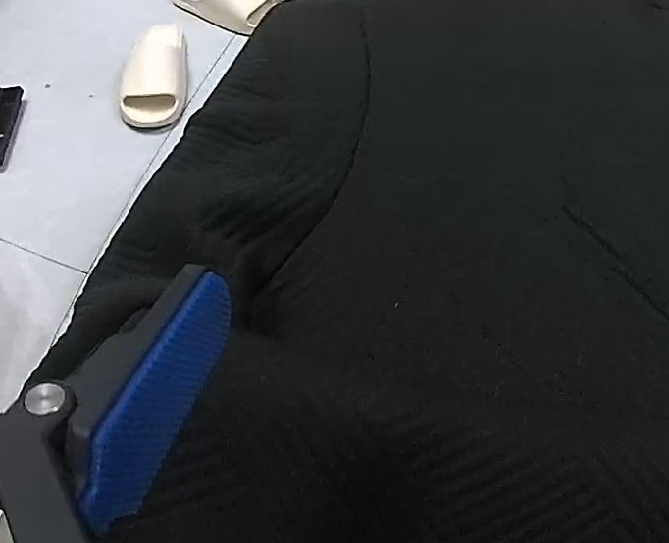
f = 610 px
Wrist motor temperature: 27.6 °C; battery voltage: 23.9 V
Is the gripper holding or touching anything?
The gripper's finger appears to be resting against the dark quilted fabric.
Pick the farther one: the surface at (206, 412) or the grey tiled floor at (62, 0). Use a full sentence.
Of the two, the surface at (206, 412) and the grey tiled floor at (62, 0), the farther is the grey tiled floor at (62, 0).
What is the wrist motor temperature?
The wrist motor temperature is 27.6 °C.
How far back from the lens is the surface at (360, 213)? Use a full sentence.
The camera is separated from the surface at (360, 213) by 0.225 m.
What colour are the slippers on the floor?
They are cream.
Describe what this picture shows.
A blue-padded gripper finger is over a large piece of black quilted fabric, with pale slippers on a light tiled floor at the upper left.
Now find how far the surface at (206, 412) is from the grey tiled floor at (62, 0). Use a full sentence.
The grey tiled floor at (62, 0) and the surface at (206, 412) sit about 1.320 m from each other.
